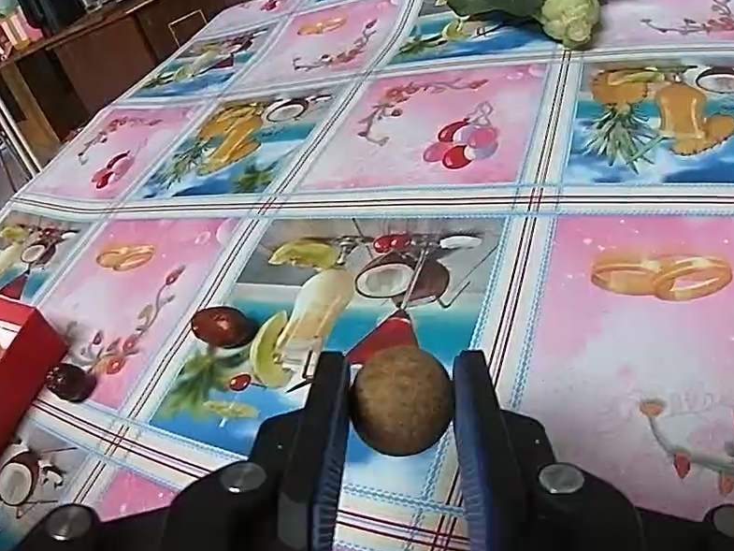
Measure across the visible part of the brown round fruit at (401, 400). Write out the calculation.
Actual size ≈ 2.3 cm
Edge pixels: (399, 345), (404, 457)
Size in the image = sqrt((404 - 399)^2 + (457 - 345)^2) = 112 px
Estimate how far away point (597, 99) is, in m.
0.28
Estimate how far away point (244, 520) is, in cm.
6.9
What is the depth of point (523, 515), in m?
0.07
